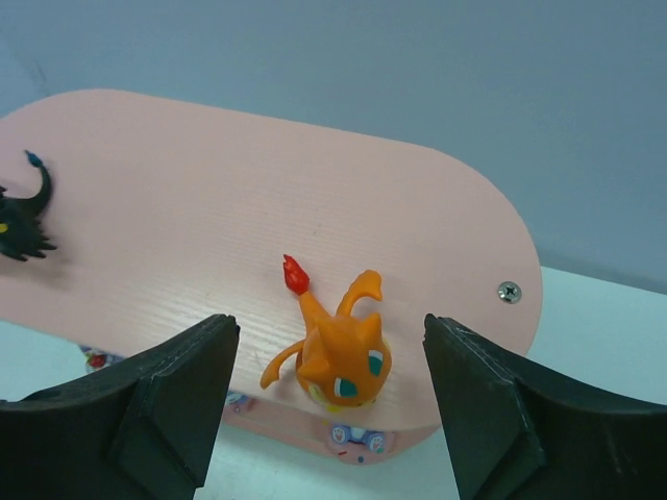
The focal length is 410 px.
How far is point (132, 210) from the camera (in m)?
0.259
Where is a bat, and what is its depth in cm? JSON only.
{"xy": [21, 223], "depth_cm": 23.2}
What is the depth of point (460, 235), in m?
0.241
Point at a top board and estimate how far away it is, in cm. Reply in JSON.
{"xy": [262, 199], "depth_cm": 25.8}
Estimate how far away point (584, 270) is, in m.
0.619
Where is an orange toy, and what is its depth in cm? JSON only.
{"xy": [339, 359], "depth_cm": 15.6}
